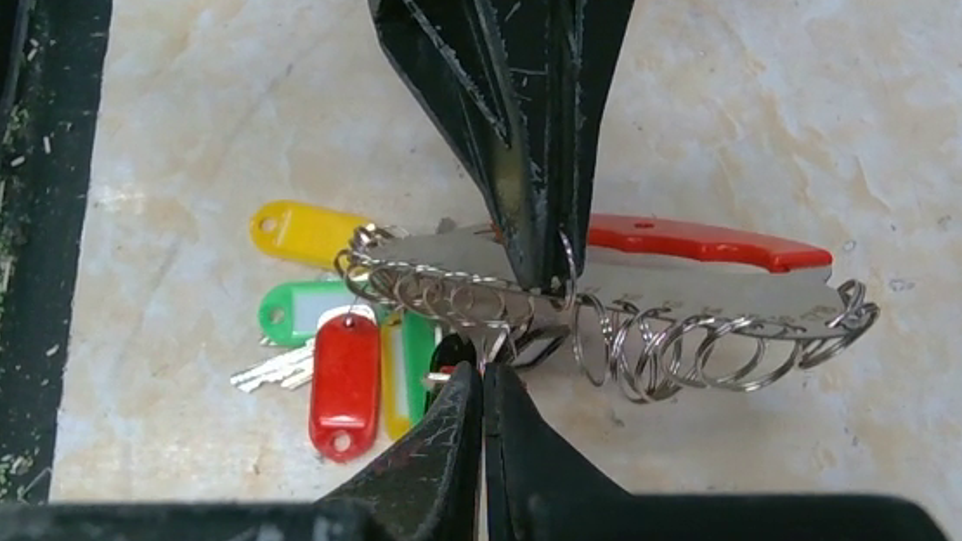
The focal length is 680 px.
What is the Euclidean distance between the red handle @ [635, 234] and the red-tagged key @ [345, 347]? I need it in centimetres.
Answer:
Looks like 10 centimetres.
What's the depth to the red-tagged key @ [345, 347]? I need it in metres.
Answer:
The camera is 0.23 metres from the red-tagged key @ [345, 347].
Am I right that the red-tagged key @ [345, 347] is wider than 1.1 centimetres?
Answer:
Yep
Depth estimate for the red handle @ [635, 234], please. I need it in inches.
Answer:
That's 8 inches.
